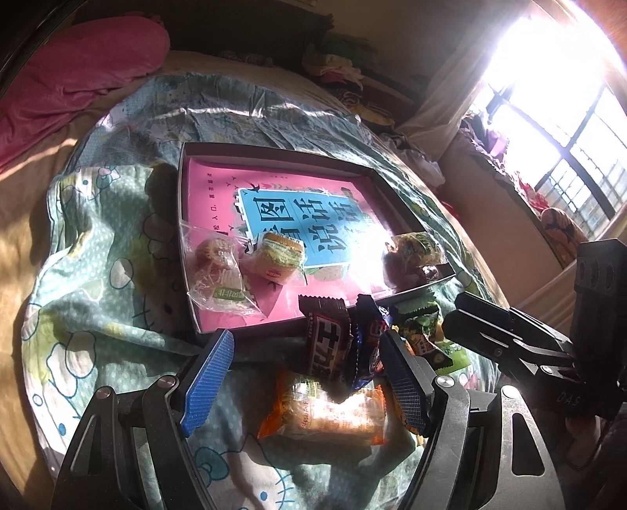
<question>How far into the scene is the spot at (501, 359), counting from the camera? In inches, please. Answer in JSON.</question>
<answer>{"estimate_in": 3.7}</answer>
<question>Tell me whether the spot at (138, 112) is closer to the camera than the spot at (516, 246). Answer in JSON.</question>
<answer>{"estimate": true}</answer>
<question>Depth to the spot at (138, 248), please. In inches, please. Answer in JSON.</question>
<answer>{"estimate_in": 6.3}</answer>
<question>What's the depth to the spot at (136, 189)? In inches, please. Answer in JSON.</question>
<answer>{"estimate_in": 7.1}</answer>
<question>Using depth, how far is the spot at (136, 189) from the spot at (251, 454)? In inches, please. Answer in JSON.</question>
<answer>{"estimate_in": 9.4}</answer>
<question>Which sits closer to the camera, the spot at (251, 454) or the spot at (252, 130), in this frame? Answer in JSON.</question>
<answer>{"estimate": "spot at (251, 454)"}</answer>
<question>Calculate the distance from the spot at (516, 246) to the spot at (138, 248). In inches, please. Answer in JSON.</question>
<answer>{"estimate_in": 71.1}</answer>
